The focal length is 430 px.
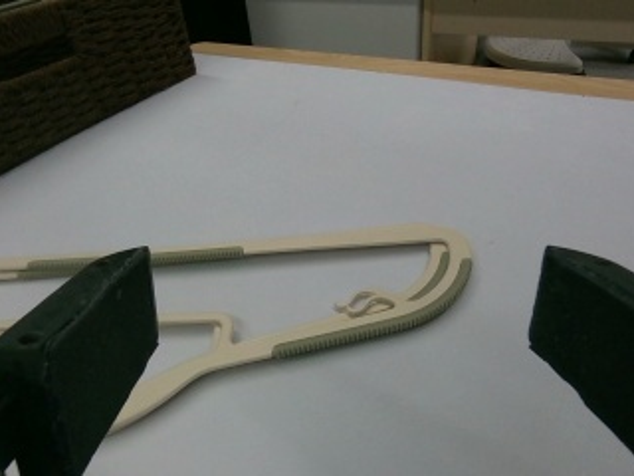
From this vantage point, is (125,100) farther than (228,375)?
Yes

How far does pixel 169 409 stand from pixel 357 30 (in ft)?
5.208

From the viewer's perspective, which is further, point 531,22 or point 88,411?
point 531,22

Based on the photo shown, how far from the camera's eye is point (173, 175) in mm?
364

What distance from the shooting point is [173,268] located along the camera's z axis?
275 mm

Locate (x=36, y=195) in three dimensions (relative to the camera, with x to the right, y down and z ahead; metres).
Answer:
(-0.244, -0.037, 0.365)

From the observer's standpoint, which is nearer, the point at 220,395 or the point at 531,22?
the point at 220,395

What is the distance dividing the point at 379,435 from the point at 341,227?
0.456 feet

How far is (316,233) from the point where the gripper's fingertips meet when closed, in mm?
172

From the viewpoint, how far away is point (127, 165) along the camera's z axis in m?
0.385

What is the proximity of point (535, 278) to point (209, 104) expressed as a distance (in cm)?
37.5

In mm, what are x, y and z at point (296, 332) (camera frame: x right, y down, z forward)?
(-11, 49, 222)

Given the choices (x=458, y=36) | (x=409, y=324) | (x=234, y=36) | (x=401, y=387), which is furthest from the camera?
(x=458, y=36)

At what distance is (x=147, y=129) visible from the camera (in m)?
0.439

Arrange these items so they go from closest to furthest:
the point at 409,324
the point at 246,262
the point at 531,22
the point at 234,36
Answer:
the point at 409,324 → the point at 246,262 → the point at 531,22 → the point at 234,36

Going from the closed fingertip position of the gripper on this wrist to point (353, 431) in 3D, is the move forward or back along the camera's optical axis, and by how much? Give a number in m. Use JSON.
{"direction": "forward", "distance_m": 0.071}

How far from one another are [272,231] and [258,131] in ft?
0.489

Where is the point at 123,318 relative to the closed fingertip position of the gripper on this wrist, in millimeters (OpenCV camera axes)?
(-41, 8, -34)

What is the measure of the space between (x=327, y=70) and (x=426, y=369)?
15.66 inches

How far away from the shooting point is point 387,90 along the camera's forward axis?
0.440 metres

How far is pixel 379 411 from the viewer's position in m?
0.189

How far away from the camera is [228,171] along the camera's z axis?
1.172 ft

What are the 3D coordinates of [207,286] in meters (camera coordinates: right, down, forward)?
(-0.067, 0.029, 0.259)

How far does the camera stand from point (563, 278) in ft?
0.293

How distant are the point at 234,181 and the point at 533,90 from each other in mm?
319

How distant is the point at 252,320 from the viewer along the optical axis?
236 millimetres

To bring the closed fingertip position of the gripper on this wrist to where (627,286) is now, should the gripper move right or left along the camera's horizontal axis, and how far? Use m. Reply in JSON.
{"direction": "right", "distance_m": 0.051}
